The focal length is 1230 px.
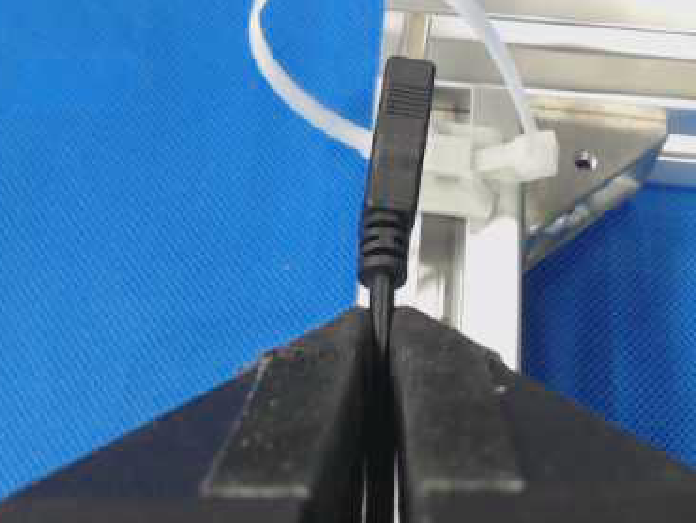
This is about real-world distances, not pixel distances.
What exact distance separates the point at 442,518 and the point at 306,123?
0.175 meters

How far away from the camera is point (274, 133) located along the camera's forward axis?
0.258 m

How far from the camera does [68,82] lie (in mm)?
264

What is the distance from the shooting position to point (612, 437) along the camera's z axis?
10.3 centimetres

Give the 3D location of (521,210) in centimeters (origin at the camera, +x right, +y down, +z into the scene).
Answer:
(3.1, -0.9, 21.6)

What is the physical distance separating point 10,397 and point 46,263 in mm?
28

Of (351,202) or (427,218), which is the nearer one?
(427,218)

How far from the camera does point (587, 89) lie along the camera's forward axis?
0.761 feet

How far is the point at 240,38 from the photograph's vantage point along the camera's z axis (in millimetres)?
270

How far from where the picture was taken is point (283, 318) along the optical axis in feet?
0.780

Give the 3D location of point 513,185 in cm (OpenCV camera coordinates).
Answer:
(2.9, -1.3, 21.6)

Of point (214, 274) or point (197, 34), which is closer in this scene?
point (214, 274)

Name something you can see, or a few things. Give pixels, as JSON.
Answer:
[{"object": "wire", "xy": [380, 291]}]

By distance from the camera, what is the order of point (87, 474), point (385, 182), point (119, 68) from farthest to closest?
point (119, 68)
point (385, 182)
point (87, 474)

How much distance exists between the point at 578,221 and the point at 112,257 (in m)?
0.091

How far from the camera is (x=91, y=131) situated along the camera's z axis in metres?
0.258

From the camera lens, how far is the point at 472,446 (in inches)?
4.07

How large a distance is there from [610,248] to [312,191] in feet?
0.202
